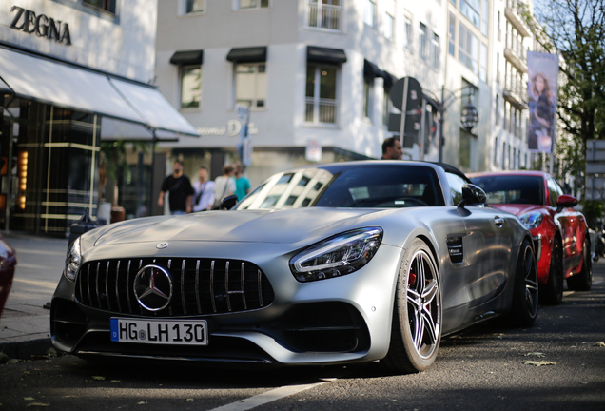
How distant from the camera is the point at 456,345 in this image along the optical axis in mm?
5301

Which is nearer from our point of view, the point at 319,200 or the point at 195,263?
the point at 195,263

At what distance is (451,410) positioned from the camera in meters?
3.41

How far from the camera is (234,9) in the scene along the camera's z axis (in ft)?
92.9

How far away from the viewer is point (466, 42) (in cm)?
4562

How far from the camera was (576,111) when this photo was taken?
3222cm

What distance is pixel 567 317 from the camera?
273 inches

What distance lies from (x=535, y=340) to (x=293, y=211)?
86.0 inches

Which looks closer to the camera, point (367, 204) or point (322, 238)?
point (322, 238)

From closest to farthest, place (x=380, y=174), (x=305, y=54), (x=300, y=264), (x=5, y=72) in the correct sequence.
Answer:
(x=300, y=264) → (x=380, y=174) → (x=5, y=72) → (x=305, y=54)

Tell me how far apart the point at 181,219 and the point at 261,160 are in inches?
925

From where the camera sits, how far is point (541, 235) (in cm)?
774

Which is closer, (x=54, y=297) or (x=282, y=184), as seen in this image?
(x=54, y=297)

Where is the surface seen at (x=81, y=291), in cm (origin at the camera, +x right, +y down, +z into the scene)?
(-118, 46, 409)

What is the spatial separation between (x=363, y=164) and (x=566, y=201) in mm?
3866

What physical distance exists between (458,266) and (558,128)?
34888mm

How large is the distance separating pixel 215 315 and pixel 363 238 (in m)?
0.85

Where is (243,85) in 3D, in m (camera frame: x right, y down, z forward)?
(-2.16, -4.43, 28.23)

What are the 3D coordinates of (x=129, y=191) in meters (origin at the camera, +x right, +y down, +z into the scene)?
(-6.69, -0.53, 29.70)

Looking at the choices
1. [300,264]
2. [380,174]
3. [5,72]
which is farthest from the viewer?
[5,72]

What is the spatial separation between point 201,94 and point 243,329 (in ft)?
84.5

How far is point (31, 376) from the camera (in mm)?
4164

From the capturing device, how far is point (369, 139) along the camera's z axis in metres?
29.5
